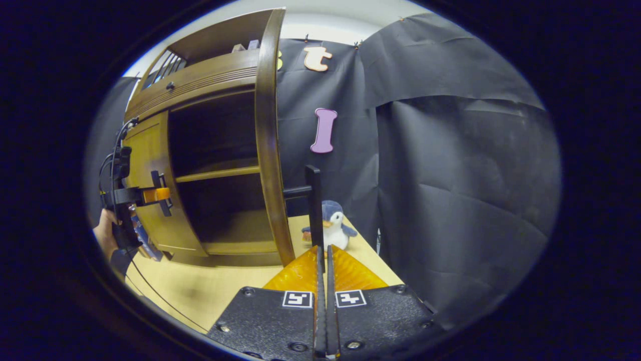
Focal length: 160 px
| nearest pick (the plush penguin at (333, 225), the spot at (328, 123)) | the plush penguin at (333, 225) |
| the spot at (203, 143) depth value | 417 mm |
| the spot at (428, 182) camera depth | 448 mm |
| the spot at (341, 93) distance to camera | 750 mm |
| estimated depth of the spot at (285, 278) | 83 mm |
